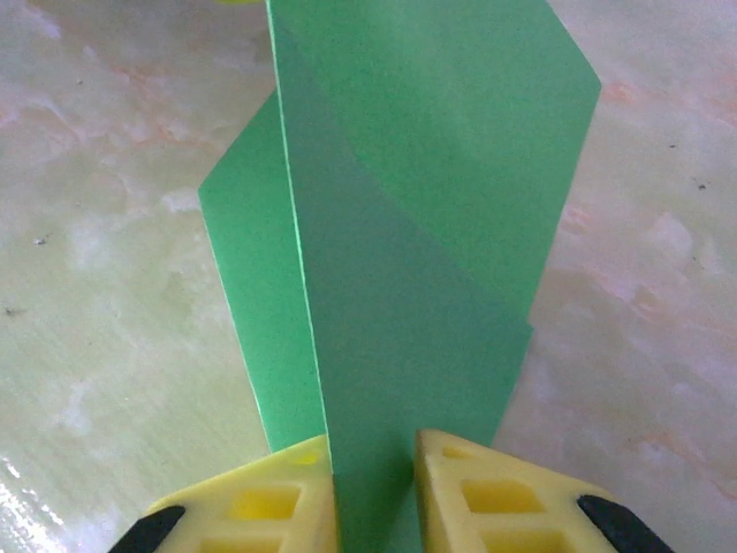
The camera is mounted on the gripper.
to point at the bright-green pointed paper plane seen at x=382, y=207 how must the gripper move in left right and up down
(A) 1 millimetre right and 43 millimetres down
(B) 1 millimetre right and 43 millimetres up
(B) 1 millimetre right and 43 millimetres up

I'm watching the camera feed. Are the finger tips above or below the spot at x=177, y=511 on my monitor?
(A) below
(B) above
(B) above

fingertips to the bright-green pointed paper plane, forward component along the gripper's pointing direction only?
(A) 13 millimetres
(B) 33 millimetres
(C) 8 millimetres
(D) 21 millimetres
(B) 33 millimetres

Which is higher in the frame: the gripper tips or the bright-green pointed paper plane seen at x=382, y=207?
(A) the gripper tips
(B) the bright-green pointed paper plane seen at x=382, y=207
(B) the bright-green pointed paper plane seen at x=382, y=207

